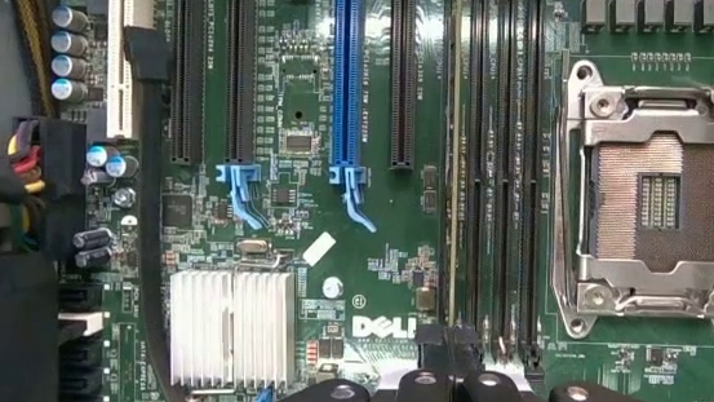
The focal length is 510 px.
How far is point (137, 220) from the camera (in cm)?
18.9
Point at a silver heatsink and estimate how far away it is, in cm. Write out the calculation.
Position in the image: (230, 318)
Edges: (171, 328), (293, 328)
Span in pixels = 293 - 171 = 122 px
Physical span ≈ 4.5 cm
Depth = focal length · physical span / span in pixels = 510 · 4.5 / 122 = 18.8 cm
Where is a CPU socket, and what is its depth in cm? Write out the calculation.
Position in the image: (659, 197)
Edges: (657, 316), (661, 88)
Span in pixels = √((661 - 657)² + (316 - 88)²) = 228 px
Physical span ≈ 8.3 cm
Depth = focal length · physical span / span in pixels = 510 · 8.3 / 228 = 18.6 cm
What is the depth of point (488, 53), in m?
0.189
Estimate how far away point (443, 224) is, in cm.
19.2
